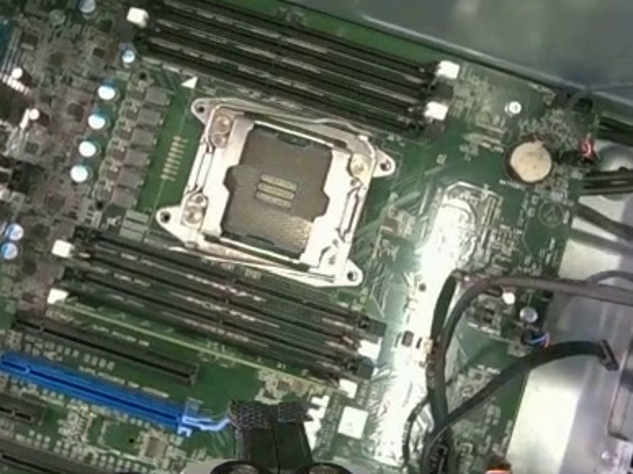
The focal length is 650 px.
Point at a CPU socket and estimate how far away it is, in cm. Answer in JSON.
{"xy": [273, 201], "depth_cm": 31.3}
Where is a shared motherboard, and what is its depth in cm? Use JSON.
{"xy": [215, 193], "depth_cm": 30.9}
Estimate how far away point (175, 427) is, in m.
0.302
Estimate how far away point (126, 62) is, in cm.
31.7
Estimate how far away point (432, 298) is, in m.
0.313
